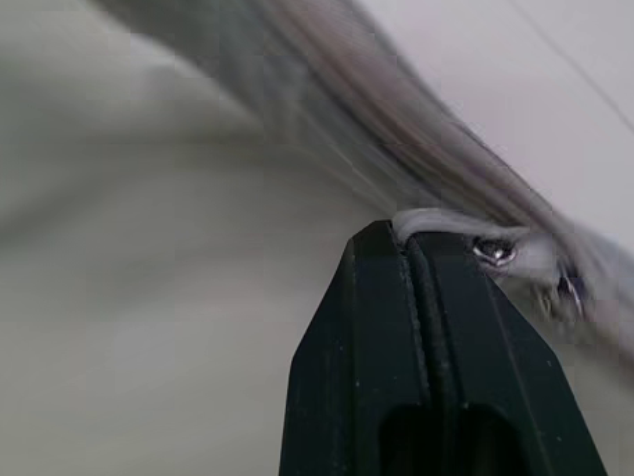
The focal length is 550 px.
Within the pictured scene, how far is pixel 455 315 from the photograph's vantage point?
0.065 metres

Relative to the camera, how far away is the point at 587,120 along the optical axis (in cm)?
24.5

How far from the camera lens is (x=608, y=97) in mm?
260

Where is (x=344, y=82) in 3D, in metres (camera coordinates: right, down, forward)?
(0.005, -0.028, 0.097)

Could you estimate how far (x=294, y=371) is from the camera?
63mm

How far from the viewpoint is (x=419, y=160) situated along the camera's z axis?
94 mm

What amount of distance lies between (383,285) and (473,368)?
0.59 inches

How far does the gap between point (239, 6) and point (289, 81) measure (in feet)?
0.058

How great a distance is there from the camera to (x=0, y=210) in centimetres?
16.7

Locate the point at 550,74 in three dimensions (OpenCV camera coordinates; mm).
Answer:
(117, -82, 264)

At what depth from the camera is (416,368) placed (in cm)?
6.0

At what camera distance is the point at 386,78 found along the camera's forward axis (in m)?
0.094

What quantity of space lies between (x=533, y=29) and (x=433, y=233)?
259 mm

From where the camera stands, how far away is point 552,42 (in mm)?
285

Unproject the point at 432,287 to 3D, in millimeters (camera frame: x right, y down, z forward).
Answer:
(15, 6, 70)

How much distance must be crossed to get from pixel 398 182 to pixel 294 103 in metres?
0.027

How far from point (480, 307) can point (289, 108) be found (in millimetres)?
63
